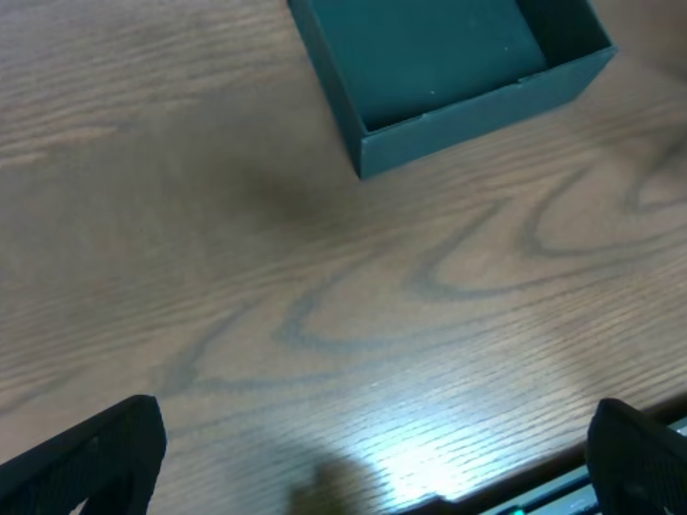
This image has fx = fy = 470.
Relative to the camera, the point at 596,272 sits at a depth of 14.4 in.
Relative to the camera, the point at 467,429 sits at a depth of 13.7 in.
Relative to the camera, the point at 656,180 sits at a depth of 14.9 in.
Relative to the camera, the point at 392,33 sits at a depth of 16.3 in.
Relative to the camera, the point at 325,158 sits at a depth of 15.5 in.
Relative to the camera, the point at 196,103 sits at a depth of 16.0 in.
